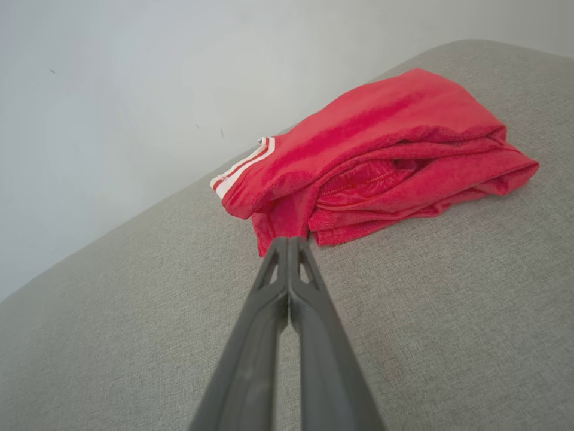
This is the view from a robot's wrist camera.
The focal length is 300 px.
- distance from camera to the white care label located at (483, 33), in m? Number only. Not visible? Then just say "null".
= null
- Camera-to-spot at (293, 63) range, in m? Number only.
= 0.538
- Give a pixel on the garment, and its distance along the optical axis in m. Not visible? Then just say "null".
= (382, 156), 0.195 m
